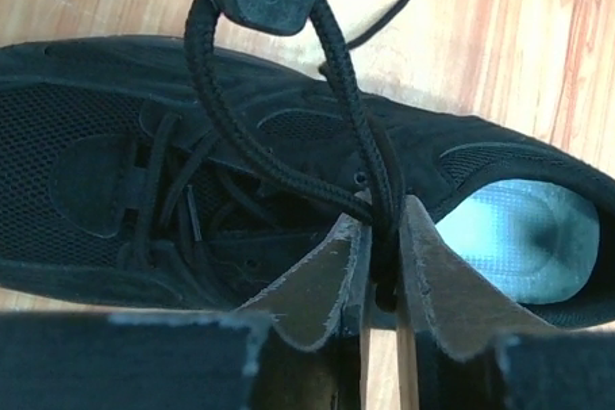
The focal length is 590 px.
For the insole located at (522, 229) to get to the shoe located at (41, 165), it must be dragged across the image to the left.
Vertical direction in the photo, the shoe located at (41, 165) to the insole located at (522, 229): down.
In distance from the camera, the shoe located at (41, 165) compared with the insole located at (522, 229) is closer.
